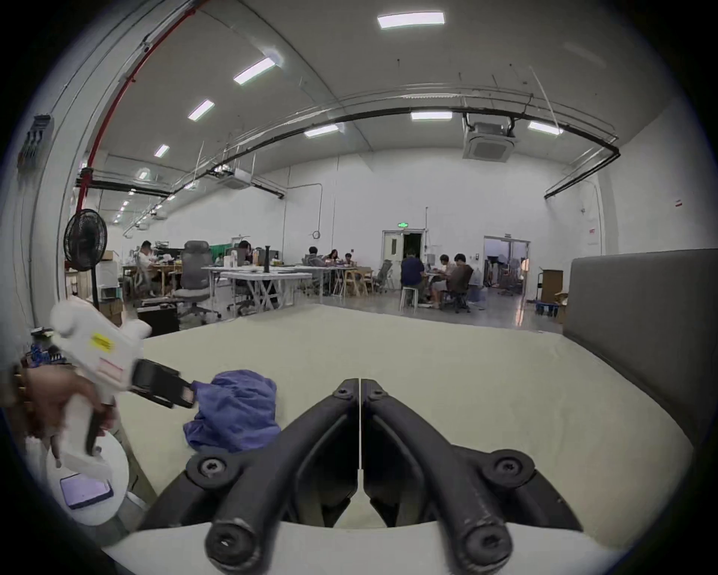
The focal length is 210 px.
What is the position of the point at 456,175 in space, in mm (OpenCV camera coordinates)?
(3298, -3791, 6079)

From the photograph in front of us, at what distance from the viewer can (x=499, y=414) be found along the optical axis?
389 millimetres

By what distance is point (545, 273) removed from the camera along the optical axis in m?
3.91

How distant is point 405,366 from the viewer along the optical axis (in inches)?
27.48

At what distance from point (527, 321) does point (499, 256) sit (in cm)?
332.0

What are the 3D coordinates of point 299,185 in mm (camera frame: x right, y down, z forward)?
(-2552, -4371, 8202)

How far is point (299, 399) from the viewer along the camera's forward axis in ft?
1.55

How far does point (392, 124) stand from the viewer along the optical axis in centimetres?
524.4

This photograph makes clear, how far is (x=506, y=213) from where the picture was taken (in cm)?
563.5

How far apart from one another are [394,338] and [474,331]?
53.3 cm

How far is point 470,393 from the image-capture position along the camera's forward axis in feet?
1.66

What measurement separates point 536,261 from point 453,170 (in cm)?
415.8

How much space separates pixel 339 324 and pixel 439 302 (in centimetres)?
364.9

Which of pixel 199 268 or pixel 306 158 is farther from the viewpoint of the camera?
pixel 306 158

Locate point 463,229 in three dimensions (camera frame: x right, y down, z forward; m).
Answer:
(3.413, -1.890, 6.225)

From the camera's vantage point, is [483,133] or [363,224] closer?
[483,133]

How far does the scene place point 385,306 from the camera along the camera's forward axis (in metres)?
4.37

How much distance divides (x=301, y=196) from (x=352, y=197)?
2.34 meters

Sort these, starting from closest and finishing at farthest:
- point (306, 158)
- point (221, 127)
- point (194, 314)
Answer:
point (194, 314) → point (221, 127) → point (306, 158)

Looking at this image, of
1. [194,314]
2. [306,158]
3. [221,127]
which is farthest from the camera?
[306,158]

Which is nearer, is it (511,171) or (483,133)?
(483,133)

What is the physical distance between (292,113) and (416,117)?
346.1 centimetres

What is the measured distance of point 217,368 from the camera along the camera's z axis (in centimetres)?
54.3
